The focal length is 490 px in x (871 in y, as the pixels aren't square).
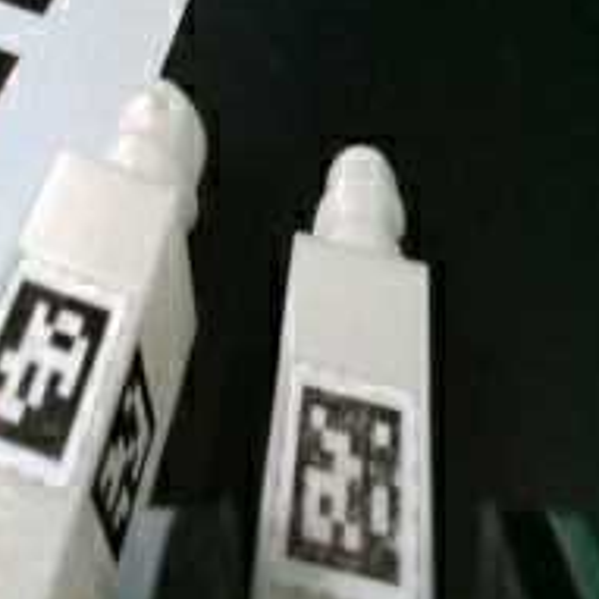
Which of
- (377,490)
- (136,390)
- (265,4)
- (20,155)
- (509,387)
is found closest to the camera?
(377,490)

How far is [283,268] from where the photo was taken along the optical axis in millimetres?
144

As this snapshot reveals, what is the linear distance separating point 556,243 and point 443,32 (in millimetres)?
65

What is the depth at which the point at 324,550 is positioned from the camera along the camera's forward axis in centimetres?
6.8

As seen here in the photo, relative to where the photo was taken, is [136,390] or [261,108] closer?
[136,390]

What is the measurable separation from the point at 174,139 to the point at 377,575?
0.09m

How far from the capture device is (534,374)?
0.14m

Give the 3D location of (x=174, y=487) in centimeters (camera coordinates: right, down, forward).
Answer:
(-2.9, 2.5, 11.9)

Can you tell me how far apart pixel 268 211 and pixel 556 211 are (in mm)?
93

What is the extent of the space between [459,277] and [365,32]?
71 millimetres

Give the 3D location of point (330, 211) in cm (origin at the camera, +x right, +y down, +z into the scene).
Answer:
(0.7, -1.0, 10.3)

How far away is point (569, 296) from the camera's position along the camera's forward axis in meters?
0.14

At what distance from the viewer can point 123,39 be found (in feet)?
0.58

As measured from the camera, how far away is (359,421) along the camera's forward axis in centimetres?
7.6

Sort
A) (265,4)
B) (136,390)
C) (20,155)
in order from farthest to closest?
(265,4), (20,155), (136,390)

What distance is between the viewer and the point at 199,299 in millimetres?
139

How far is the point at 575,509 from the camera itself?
4.76 inches

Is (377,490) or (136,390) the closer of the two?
(377,490)

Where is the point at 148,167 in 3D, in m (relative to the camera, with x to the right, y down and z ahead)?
(-0.036, -0.018, 0.120)

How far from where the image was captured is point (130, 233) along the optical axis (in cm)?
10.6

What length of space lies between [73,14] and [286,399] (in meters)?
0.15
